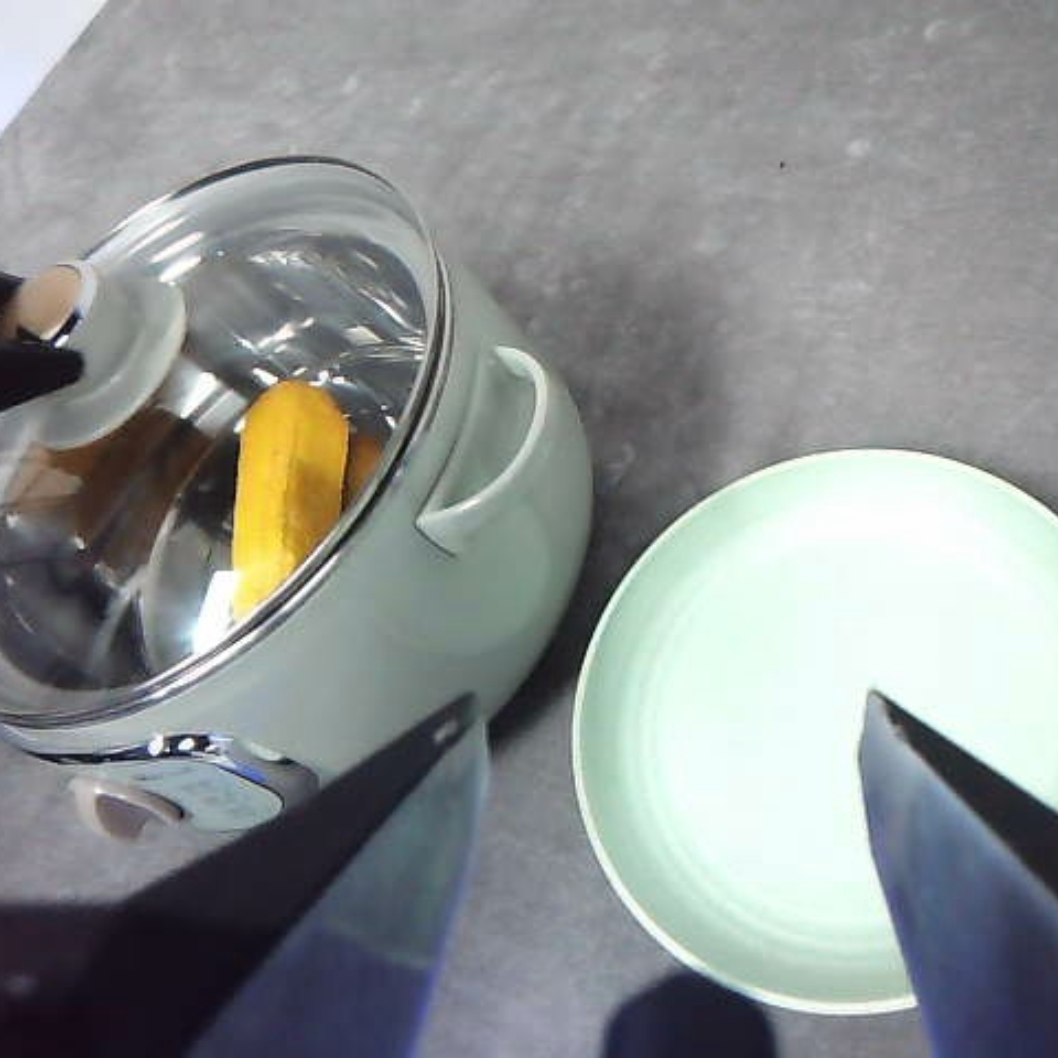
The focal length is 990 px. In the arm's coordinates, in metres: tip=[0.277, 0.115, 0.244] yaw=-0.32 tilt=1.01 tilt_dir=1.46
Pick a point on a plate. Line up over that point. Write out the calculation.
Plate: at (840, 574)
Where the gripper would land: (888, 994)
Gap right in the image ≈ -0.002 m
Gap up in the image ≈ 0.152 m
Image right, in the arm's axes = (cos(yaw), sin(yaw)) = (cos(-0.32), sin(-0.32)) = (0.949, -0.315)
Image up, in the arm's axes = (-sin(yaw), cos(yaw)) = (0.315, 0.949)
Move = gap right * image right + gap up * image up = -0.002 * (0.949, -0.315) + 0.152 * (0.315, 0.949) = (0.046, 0.145) m
Goal = tip + move = (0.277, 0.115) + (0.046, 0.145) = (0.323, 0.260) m
Length of the move = sqrt(0.046^2 + 0.145^2) = 0.152 m
Lined up before moving (within 0.02 m)? 0.152 >= 0.02, so no
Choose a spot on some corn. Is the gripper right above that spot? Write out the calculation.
Corn: at (296, 428)
Where the gripper would land: (888, 994)
Gap right in the image ≈ -0.220 m
Gap up in the image ≈ 0.225 m
Image right, in the arm's axes = (cos(yaw), sin(yaw)) = (cos(-0.32), sin(-0.32)) = (0.949, -0.315)
Image up, in the arm's axes = (-sin(yaw), cos(yaw)) = (0.315, 0.949)
Move = gap right * image right + gap up * image up = -0.220 * (0.949, -0.315) + 0.225 * (0.315, 0.949) = (-0.138, 0.283) m
Goal = tip + move = (0.277, 0.115) + (-0.138, 0.283) = (0.139, 0.398) m
Length of the move = sqrt((-0.138)^2 + 0.283^2) = 0.315 m
Lined up (within 0.02 m)? 0.315 >= 0.02, so no
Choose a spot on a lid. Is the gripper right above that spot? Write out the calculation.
Lid: at (144, 516)
Where the gripper would land: (888, 994)
Gap right in the image ≈ -0.299 m
Gap up in the image ≈ 0.201 m
Image right, in the arm's axes = (cos(yaw), sin(yaw)) = (cos(-0.32), sin(-0.32)) = (0.949, -0.315)
Image up, in the arm's axes = (-sin(yaw), cos(yaw)) = (0.315, 0.949)
Move = gap right * image right + gap up * image up = -0.299 * (0.949, -0.315) + 0.201 * (0.315, 0.949) = (-0.220, 0.285) m
Goal = tip + move = (0.277, 0.115) + (-0.220, 0.285) = (0.057, 0.400) m
Length of the move = sqrt((-0.220)^2 + 0.285^2) = 0.360 m
Lined up (within 0.02 m)? 0.360 >= 0.02, so no
